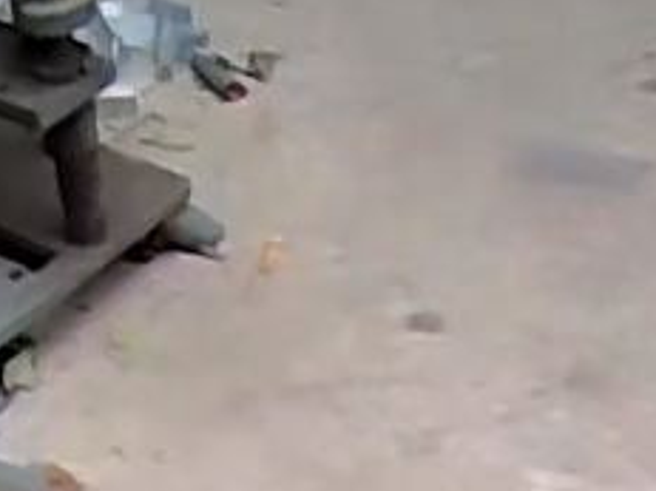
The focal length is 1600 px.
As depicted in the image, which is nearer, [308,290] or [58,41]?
[58,41]

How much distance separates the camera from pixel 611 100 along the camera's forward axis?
4.199 feet

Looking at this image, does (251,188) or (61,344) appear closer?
(61,344)

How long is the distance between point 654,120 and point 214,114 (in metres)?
0.35

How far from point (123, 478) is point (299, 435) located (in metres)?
0.11

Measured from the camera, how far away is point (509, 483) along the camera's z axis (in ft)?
3.17

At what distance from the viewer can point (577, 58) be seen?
129.5 cm

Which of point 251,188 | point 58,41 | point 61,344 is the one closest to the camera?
point 58,41

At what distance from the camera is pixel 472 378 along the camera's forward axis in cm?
104.8

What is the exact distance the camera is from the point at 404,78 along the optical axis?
1.33 m

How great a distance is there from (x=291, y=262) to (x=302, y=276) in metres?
0.01

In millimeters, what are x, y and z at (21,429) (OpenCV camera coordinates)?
(-197, 118, 1024)

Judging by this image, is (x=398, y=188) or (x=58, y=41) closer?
(x=58, y=41)

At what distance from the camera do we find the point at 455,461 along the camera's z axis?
99.3 cm

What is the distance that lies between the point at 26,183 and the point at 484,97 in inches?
15.24

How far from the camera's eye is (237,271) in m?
1.14

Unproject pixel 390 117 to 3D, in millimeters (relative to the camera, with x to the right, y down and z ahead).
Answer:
(50, -104, 1298)

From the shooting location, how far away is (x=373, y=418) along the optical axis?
101.3cm

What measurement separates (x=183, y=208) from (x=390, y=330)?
6.62 inches

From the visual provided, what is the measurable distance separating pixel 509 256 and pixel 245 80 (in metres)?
0.33

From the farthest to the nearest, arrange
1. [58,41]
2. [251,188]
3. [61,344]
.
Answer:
[251,188] → [61,344] → [58,41]

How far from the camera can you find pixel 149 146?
126.1cm

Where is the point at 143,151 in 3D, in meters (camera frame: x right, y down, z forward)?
(-0.147, -0.074, 1.265)
